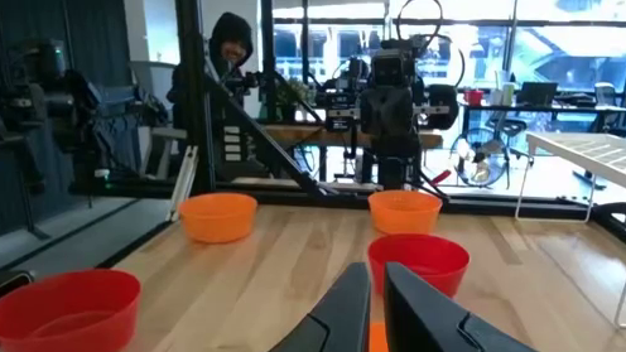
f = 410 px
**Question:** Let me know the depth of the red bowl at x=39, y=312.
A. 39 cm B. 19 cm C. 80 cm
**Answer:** A

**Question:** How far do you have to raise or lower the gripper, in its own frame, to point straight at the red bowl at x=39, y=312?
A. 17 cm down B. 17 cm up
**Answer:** A

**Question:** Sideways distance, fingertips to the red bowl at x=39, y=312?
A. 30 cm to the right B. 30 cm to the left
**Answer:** B

